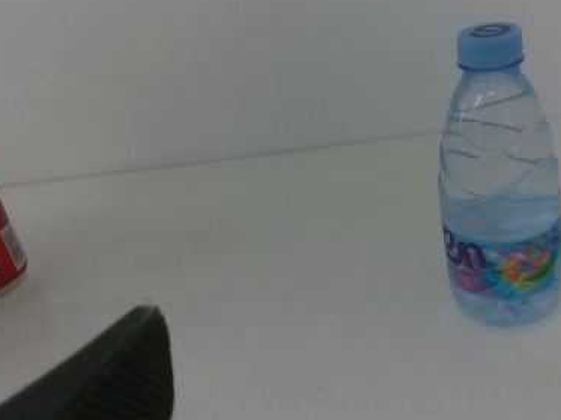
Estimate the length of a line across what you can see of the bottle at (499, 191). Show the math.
Physical size ≈ 16.0 cm
Opposite edges: (492, 24), (505, 324)
Size in pixels = √((505 − 492)² + (324 − 24)²) = 300 px
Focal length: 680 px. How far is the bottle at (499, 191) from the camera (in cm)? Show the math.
Distance = focal length × physical size ÷ size in pixels = 680 × 16.0 ÷ 300 = 36.3 cm
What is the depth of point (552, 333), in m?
0.369
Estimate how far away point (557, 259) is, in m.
0.361
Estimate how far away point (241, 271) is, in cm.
46.9
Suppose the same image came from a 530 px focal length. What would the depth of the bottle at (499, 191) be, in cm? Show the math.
Distance = focal length × physical size ÷ size in pixels = 530 × 16.0 ÷ 300 = 28.3 cm
